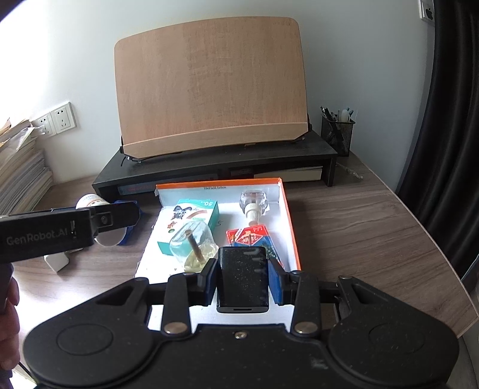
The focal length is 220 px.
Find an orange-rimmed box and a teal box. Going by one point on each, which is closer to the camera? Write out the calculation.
Orange-rimmed box: at (157, 266), depth ~ 31.1 cm
Teal box: at (188, 209), depth ~ 35.7 cm
Compare the depths: 31.1 < 35.7
Closer to the camera: orange-rimmed box
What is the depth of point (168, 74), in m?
0.37
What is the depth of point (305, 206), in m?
0.40
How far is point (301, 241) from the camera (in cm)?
33.5
